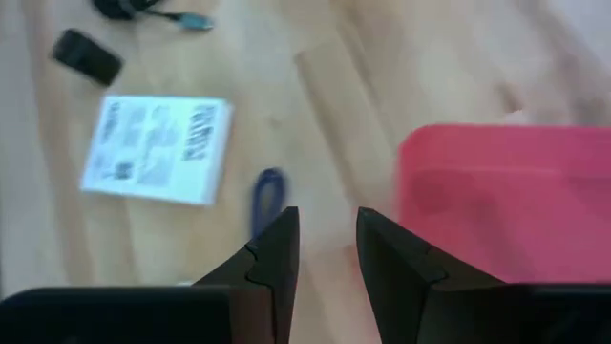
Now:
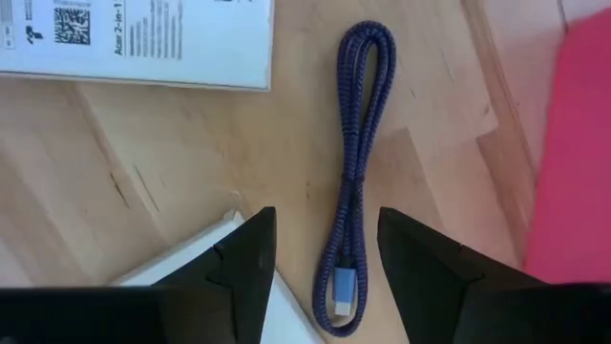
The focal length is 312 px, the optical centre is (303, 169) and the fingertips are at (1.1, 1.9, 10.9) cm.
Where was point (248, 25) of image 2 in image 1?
[196, 171]
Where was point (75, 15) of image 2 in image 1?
[126, 166]
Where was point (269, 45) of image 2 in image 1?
[208, 181]
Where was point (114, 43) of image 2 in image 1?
[137, 179]
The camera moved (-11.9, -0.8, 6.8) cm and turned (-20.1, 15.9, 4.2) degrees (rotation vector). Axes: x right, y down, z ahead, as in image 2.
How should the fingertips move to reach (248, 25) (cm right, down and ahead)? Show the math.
Match in image 1: (196, 171)
Lens distortion: small
Without the rotation = (196, 171) rotated by (20.1, -15.9, -4.2) degrees = (70, 61)
Shift in x = 70 - 248 = -178 px
Pixels from centre = 70 - 303 = -233 px
Depth = (focal length * move right - pixels from centre * move ahead) / shift = (312 * (-11.9) - (-233) * 6.8) / (-178) = (-3712.8 - (-1584.4)) / (-178) = -2128.4 / (-178) = 12.0 cm
Right of the camera = (x - centre x) * depth / focal length = (248 - 303) * 12.0 / 312 = -2.1 cm
Down from the camera = (y - centre y) * depth / focal length = (25 - 169) * 12.0 / 312 = -5.5 cm
From the fingertips = (right, down, depth) - fingertips = (-2.1, -5.5, 12.0) - (1.1, 1.9, 10.9) = (-3.2, -7.4, 1.1) cm
Is that point where the fingertips would close? no
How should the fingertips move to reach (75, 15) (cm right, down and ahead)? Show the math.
Match in image 1: (126, 166)
Lens distortion: small
Without the rotation = (126, 166) rotated by (20.1, -15.9, -4.2) degrees = (-39, 57)
Shift in x = -39 - 75 = -114 px
Pixels from centre = -39 - 303 = -342 px
Depth = (focal length * move right - pixels from centre * move ahead) / shift = (312 * (-11.9) - (-342) * 6.8) / (-114) = (-3712.8 - (-2325.6)) / (-114) = -1387.2 / (-114) = 12.2 cm
Right of the camera ≈ -9.1 cm
Down from the camera ≈ -6.2 cm
From the fingertips = (right, down, depth) - fingertips = (-9.1, -6.2, 12.2) - (1.1, 1.9, 10.9) = (-10.2, -8.1, 1.3) cm
Is that point where the fingertips would close? no
